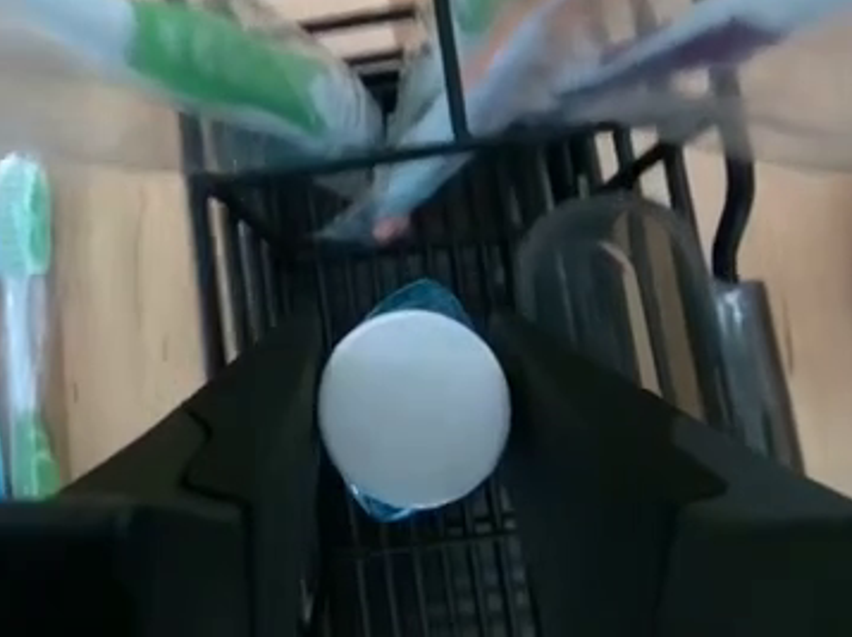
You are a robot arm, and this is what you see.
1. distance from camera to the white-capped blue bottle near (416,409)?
84 mm
